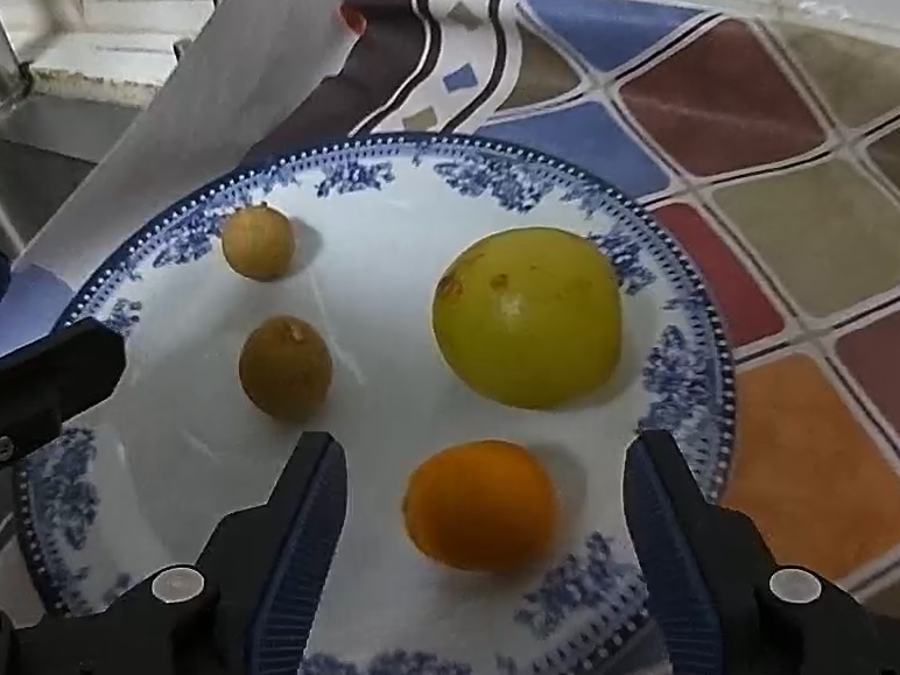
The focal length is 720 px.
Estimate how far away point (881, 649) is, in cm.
6.7
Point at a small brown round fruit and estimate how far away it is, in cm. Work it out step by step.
Pixel: (257, 238)
Endpoints: (257, 204), (257, 280)
Size in pixels = 280 - 204 = 76 px
Actual size ≈ 2.6 cm
Depth = focal length * actual size / size in pixels = 720 * 2.6 / 76 = 24.6 cm
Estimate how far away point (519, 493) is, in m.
0.153
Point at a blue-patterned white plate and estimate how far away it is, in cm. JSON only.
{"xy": [419, 654], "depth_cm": 14.5}
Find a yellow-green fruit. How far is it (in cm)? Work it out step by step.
Pixel: (529, 313)
Endpoints: (433, 318), (621, 318)
Size in pixels = 621 - 433 = 188 px
Actual size ≈ 4.7 cm
Depth = focal length * actual size / size in pixels = 720 * 4.7 / 188 = 18.0 cm
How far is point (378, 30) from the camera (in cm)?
34.4
